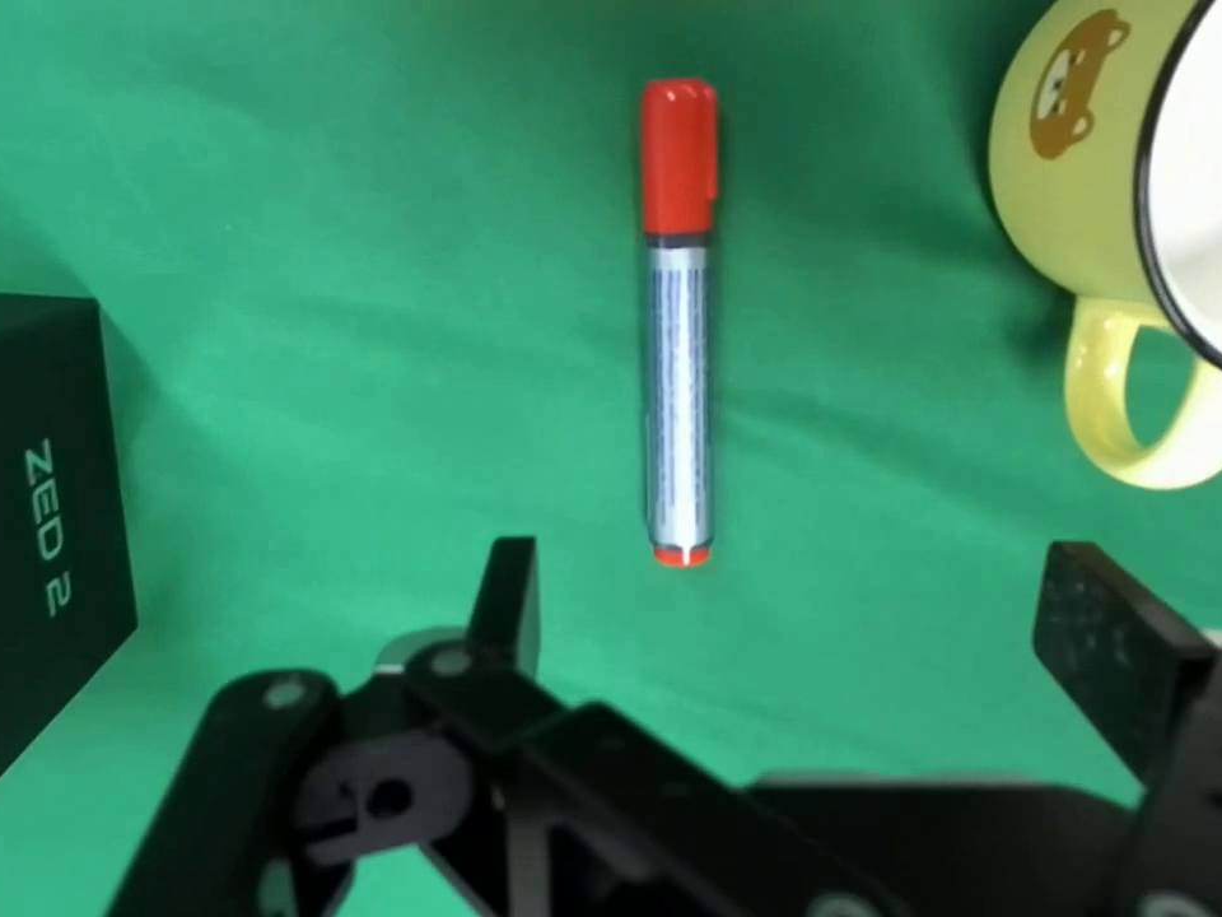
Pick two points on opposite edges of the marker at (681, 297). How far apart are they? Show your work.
Real span ≈ 12.9 cm
Endpoints: (678, 80), (685, 567)
Span in the image = √((685 - 678)² + (567 - 80)²) = 487 px
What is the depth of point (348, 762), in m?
0.109
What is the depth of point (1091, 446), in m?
0.229
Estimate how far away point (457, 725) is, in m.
0.104
